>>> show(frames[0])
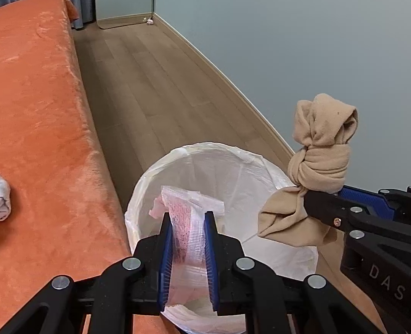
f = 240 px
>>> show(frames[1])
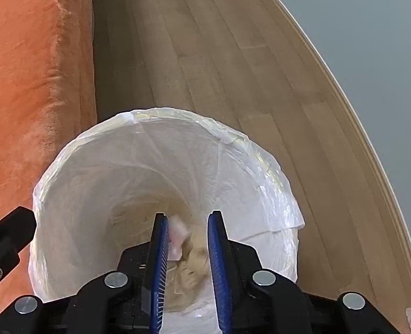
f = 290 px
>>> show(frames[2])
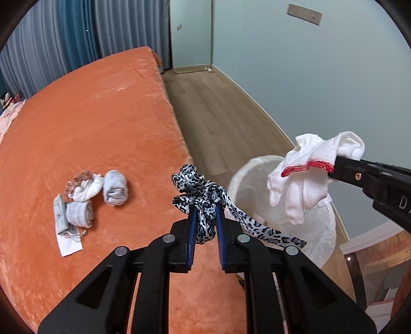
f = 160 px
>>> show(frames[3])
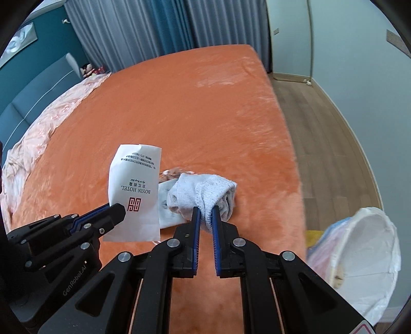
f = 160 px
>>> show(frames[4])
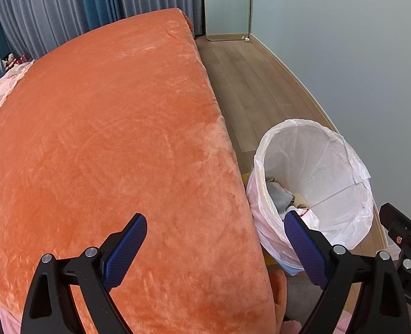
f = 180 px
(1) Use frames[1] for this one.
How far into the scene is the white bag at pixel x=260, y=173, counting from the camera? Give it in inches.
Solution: The camera is 11.9 inches from the white bag at pixel x=260, y=173.
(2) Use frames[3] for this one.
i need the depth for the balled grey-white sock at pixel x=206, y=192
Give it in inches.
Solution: The depth is 5.0 inches.
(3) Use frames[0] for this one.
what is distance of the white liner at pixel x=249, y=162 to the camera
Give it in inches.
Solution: It's about 14.0 inches away.
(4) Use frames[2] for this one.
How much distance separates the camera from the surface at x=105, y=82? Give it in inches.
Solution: 22.3 inches.
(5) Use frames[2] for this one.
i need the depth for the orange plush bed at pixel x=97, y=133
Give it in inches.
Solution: It's roughly 14.7 inches from the lens.
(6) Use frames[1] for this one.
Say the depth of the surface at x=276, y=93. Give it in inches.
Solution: Close to 39.1 inches.
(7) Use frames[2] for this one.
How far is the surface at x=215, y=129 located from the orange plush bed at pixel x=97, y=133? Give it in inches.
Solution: approx 33.3 inches
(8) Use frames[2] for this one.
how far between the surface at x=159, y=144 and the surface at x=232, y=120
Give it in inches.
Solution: Roughly 37.0 inches.
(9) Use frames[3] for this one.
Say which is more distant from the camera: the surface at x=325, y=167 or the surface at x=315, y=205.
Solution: The surface at x=325, y=167 is further.
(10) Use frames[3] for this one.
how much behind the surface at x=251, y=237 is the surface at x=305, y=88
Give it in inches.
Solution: It's 42.6 inches deeper.
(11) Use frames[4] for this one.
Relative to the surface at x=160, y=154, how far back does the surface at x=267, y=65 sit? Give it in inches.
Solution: by 39.8 inches
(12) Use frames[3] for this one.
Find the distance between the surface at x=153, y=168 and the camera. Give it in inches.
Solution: The camera is 6.9 inches from the surface at x=153, y=168.
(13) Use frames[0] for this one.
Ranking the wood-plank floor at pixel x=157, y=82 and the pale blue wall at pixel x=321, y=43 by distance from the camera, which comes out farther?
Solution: I think the wood-plank floor.
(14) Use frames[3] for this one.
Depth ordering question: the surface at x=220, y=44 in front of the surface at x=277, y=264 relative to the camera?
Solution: no
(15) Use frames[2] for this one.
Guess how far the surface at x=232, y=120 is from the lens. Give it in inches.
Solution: That's 46.8 inches.
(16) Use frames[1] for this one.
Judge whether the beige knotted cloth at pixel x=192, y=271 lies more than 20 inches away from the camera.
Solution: no
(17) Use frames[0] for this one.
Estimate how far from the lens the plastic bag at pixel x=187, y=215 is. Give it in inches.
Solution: 4.9 inches or so.
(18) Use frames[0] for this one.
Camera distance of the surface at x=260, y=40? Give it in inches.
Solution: Roughly 36.8 inches.
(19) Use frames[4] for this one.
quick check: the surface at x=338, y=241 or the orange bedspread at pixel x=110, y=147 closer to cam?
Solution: Closer: the surface at x=338, y=241
